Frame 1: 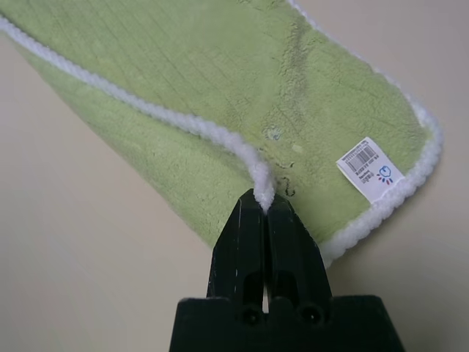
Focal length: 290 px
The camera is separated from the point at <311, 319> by 2.6 inches.
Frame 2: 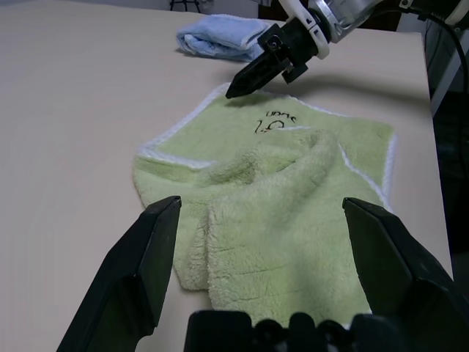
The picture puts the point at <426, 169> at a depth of 11.1 inches.
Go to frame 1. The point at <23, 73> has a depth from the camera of 10.8 inches.
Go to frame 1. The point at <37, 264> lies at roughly 7.7 inches from the camera.
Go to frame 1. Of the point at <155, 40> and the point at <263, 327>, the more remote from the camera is the point at <155, 40>.
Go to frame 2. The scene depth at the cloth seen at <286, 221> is 7.9 inches.
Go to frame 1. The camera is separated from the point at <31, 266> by 7.7 inches.
